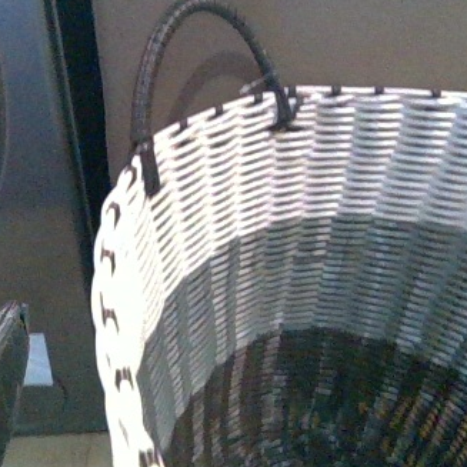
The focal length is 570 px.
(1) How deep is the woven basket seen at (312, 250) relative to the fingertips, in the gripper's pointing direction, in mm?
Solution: 239 millimeters.
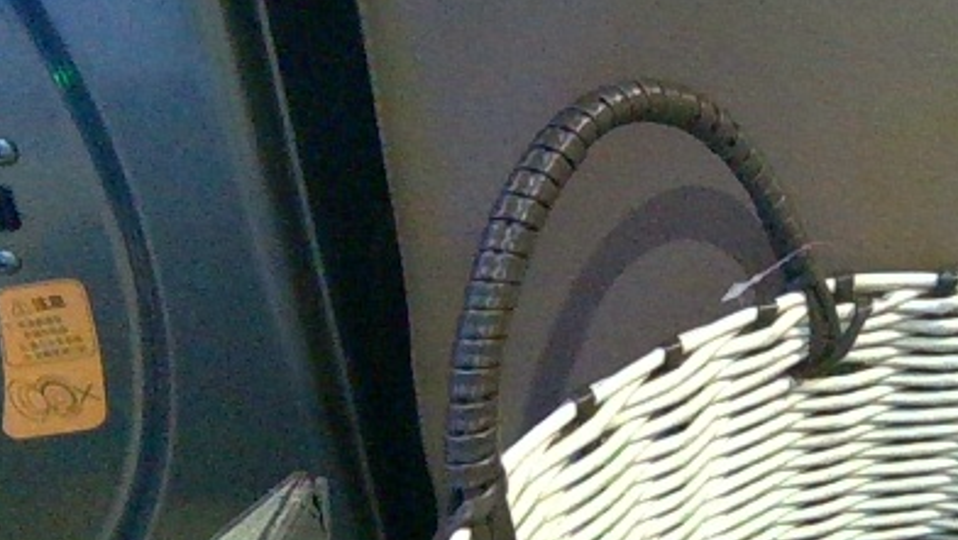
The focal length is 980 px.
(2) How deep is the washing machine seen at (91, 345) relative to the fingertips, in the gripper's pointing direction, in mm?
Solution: 185 millimeters.
